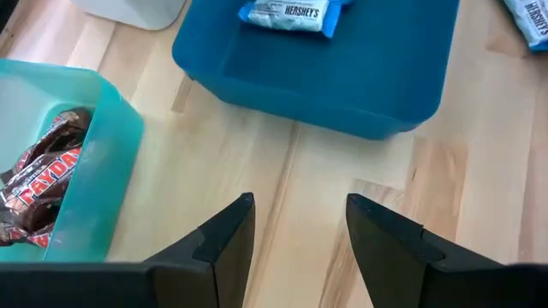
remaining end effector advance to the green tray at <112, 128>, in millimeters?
Still 111 mm.
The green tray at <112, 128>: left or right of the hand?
left
